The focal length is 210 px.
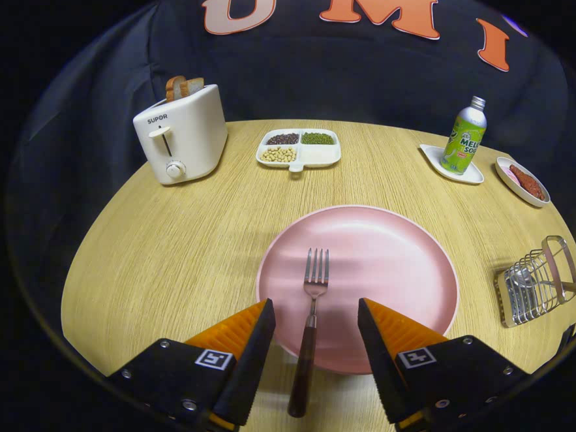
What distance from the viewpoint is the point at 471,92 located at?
36.0 cm

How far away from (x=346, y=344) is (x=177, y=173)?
0.36 m

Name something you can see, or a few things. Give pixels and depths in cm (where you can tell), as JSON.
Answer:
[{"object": "green bottle", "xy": [464, 137], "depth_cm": 25.7}, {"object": "small dish", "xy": [522, 181]}, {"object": "fork", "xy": [311, 313]}, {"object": "wire cutlery holder", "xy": [536, 283]}, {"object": "white toaster", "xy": [182, 137], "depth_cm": 28.2}, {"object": "pink plate", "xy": [389, 261], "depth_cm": 21.1}]

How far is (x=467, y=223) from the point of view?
0.24m

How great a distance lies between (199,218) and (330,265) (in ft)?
0.64

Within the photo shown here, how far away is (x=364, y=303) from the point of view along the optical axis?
0.13 metres

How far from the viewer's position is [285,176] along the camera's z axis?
1.135ft

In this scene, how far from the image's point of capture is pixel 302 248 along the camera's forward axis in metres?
0.23

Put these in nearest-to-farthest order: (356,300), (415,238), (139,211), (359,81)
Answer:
(356,300) → (415,238) → (139,211) → (359,81)

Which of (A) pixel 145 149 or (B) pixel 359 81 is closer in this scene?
(A) pixel 145 149

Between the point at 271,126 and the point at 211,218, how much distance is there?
14.21 inches

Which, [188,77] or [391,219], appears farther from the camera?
[188,77]

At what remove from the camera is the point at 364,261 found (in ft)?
0.71

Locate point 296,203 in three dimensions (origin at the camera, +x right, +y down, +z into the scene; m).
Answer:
(0.011, -0.019, 0.296)

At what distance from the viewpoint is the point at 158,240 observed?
0.859ft

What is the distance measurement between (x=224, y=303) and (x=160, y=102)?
1.363 ft

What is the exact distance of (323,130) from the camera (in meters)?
0.43

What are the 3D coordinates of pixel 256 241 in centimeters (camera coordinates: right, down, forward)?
(-3.8, 3.5, 25.3)
